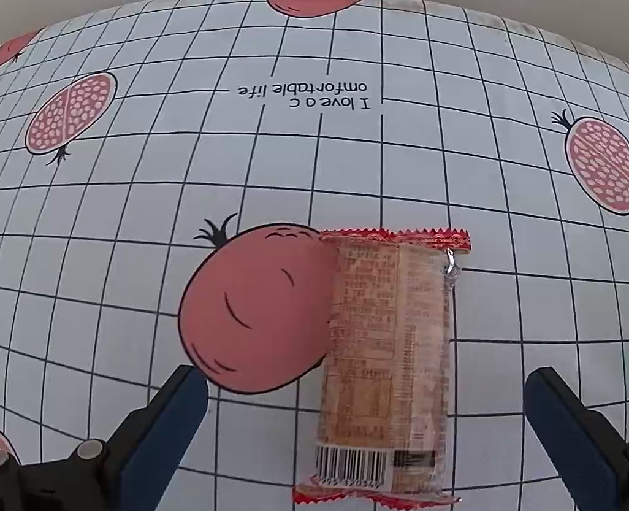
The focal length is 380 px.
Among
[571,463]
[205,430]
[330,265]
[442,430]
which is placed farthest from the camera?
[330,265]

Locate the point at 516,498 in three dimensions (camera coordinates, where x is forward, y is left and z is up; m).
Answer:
(0.108, -0.075, -0.095)

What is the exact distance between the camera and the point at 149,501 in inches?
2.63

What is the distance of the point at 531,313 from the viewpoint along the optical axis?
0.441 ft

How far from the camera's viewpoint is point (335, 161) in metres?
0.162

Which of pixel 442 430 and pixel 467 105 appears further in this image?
pixel 467 105

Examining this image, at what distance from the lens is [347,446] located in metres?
0.099

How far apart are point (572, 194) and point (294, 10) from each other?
0.651ft

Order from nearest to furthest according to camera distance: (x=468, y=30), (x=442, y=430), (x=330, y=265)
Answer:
(x=442, y=430)
(x=330, y=265)
(x=468, y=30)

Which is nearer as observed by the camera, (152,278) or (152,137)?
(152,278)

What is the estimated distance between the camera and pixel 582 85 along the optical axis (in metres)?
0.184

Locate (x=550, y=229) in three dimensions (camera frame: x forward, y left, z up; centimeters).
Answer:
(14.8, -10.7, 1.3)

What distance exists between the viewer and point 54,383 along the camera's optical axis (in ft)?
0.425

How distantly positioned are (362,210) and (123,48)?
0.660ft

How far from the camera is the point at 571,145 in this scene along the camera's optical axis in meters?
0.165

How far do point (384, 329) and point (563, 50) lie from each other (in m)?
0.243

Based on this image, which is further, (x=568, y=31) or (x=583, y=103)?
(x=568, y=31)

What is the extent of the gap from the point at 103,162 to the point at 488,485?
0.741ft

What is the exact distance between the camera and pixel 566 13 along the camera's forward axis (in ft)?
0.785

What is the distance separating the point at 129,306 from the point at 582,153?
0.237m

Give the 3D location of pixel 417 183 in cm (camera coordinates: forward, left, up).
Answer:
(15.7, -4.4, 3.1)

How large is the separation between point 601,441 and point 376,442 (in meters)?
0.062

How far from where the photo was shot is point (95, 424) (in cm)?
12.4
